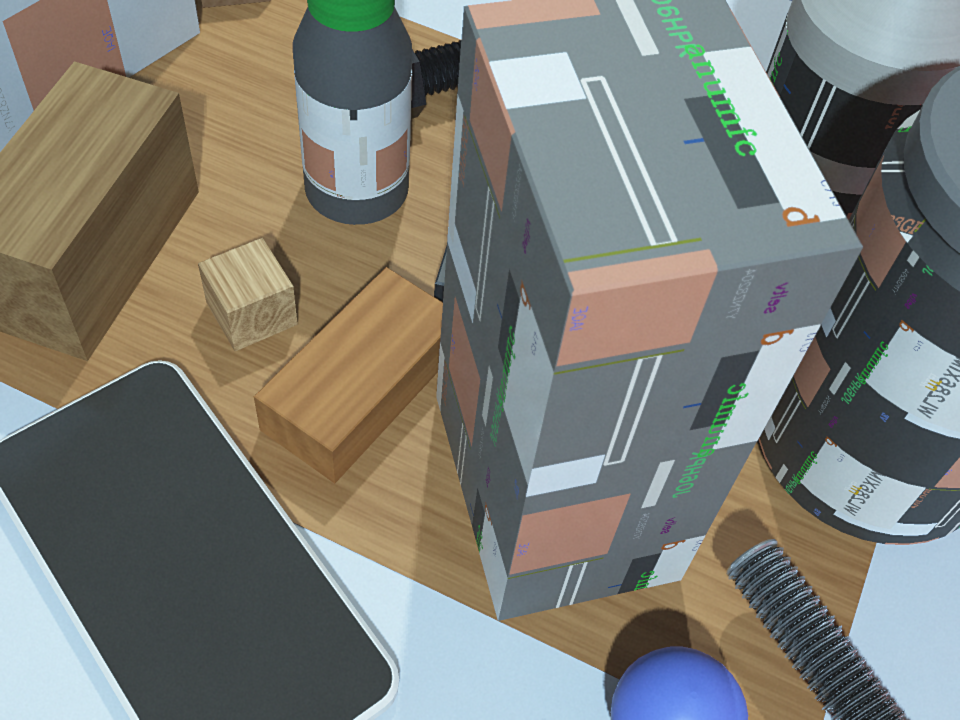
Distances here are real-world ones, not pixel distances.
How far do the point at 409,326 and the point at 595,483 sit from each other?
12.5 cm

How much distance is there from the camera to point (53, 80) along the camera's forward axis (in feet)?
1.51

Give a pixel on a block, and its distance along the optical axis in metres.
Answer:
[354, 375], 0.389 metres

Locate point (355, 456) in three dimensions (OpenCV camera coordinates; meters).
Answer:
(-0.043, 0.033, 0.394)

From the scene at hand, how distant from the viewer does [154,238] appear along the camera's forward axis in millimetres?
435

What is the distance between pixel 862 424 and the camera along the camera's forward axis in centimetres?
34.5

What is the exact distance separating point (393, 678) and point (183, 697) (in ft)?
0.21

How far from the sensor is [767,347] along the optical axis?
0.856 feet

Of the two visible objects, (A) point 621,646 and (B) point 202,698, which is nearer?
(B) point 202,698

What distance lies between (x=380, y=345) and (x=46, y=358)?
0.12 metres

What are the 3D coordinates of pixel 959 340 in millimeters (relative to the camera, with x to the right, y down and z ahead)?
(126, -5, 299)

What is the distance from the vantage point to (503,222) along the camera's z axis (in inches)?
10.51

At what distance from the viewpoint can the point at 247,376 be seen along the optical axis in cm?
41.4

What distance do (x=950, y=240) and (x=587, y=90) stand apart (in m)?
0.10

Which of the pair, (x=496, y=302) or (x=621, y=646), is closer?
(x=496, y=302)

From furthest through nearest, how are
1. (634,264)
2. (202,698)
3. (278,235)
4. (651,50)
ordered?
(278,235) > (202,698) > (651,50) > (634,264)

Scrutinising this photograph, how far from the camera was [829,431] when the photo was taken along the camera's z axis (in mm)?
359

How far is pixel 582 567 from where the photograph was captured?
34.7 cm
